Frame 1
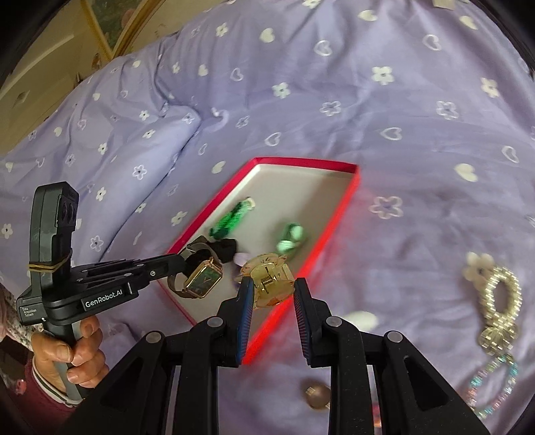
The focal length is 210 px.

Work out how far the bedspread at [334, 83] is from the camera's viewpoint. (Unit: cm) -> The depth is 33.6 centimeters.
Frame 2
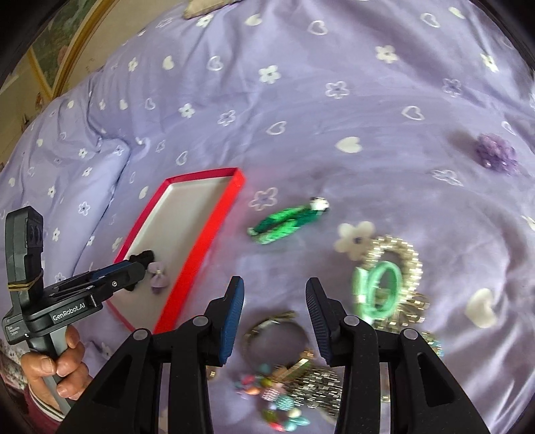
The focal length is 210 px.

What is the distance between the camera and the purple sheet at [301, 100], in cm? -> Looks like 34.0 centimeters.
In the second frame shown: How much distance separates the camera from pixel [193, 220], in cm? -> Depth: 32.1 centimeters.
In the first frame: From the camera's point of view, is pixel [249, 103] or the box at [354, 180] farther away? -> Pixel [249, 103] sits farther back.
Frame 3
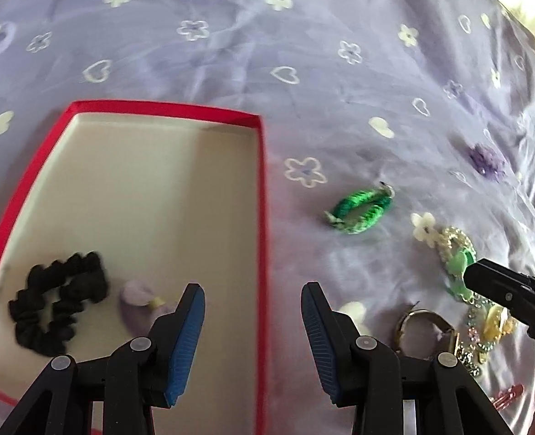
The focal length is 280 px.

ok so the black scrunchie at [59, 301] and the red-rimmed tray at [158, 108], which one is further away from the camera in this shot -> That's the red-rimmed tray.
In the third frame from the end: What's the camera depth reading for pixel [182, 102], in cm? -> Pixel [182, 102] sits about 60.6 centimeters away.
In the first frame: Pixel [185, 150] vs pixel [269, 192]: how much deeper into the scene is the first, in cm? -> The gap is 26.5 centimeters.
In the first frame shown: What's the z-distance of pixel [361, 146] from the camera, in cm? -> 29.7 centimeters from the camera.
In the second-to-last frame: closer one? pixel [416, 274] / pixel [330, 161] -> Pixel [416, 274] is closest.
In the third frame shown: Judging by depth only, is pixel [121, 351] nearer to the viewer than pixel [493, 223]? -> yes
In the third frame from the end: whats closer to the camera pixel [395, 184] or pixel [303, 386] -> Pixel [303, 386] is nearer the lens.
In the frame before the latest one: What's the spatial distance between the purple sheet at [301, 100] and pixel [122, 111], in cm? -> Best guess: 57.6 centimeters.
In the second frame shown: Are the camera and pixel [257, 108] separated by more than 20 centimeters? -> yes
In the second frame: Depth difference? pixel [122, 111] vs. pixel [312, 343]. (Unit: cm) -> It's 31.3 centimeters farther away.
